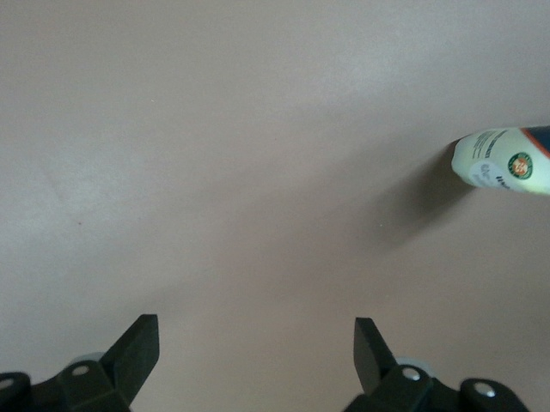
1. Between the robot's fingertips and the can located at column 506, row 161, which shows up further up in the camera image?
the can located at column 506, row 161
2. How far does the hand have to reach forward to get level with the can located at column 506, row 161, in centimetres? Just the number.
20.3
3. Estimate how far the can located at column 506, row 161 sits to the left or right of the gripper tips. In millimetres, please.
258 right
